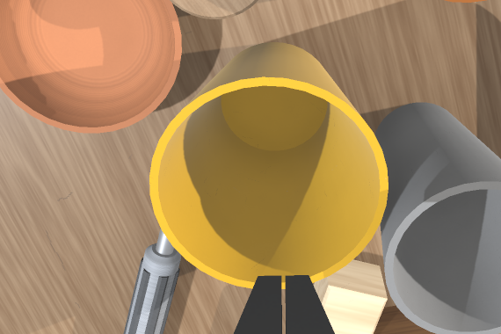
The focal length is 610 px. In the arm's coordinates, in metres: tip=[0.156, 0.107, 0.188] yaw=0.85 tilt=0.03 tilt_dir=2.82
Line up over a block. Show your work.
Block: pixel (353, 298)
Spot straight below the gripper: (285, 92)
Offset right in the image ≈ 0.035 m
Offset up in the image ≈ -0.102 m
Image right, in the arm's axes = (cos(yaw), sin(yaw)) = (cos(0.85), sin(0.85)) = (0.660, 0.751)
Image up, in the arm's axes = (-sin(yaw), cos(yaw)) = (-0.751, 0.660)
Move = offset right · image right + offset up · image up = 0.035 · (0.660, 0.751) + (-0.102) · (-0.751, 0.660) = (0.100, -0.041) m
Target = tip + move = (0.156, 0.107) + (0.100, -0.041) = (0.256, 0.066) m
Distance to move = √(0.100² + (-0.041)²) = 0.108 m
Lined up before the move (within 0.02 m)? 0.108 ≥ 0.02, so no
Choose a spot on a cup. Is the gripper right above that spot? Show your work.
Cup: pixel (269, 171)
Spot straight below the gripper: (285, 92)
Offset right in the image ≈ -0.007 m
Offset up in the image ≈ -0.034 m
Image right, in the arm's axes = (cos(yaw), sin(yaw)) = (cos(0.85), sin(0.85)) = (0.660, 0.751)
Image up, in the arm's axes = (-sin(yaw), cos(yaw)) = (-0.751, 0.660)
Move = offset right · image right + offset up · image up = -0.007 · (0.660, 0.751) + (-0.034) · (-0.751, 0.660) = (0.021, -0.028) m
Target = tip + move = (0.156, 0.107) + (0.021, -0.028) = (0.177, 0.079) m
Distance to move = √(0.021² + (-0.028)²) = 0.035 m
Lined up (within 0.02 m)? 0.035 ≥ 0.02, so no
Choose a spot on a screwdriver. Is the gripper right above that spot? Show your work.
Screwdriver: pixel (154, 288)
Spot straight below the gripper: (285, 92)
Offset right in the image ≈ -0.070 m
Offset up in the image ≈ -0.104 m
Image right, in the arm's axes = (cos(yaw), sin(yaw)) = (cos(0.85), sin(0.85)) = (0.660, 0.751)
Image up, in the arm's axes = (-sin(yaw), cos(yaw)) = (-0.751, 0.660)
Move = offset right · image right + offset up · image up = -0.070 · (0.660, 0.751) + (-0.104) · (-0.751, 0.660) = (0.032, -0.121) m
Target = tip + move = (0.156, 0.107) + (0.032, -0.121) = (0.188, -0.014) m
Distance to move = √(0.032² + (-0.121)²) = 0.125 m
Lined up (within 0.02 m)? 0.125 ≥ 0.02, so no
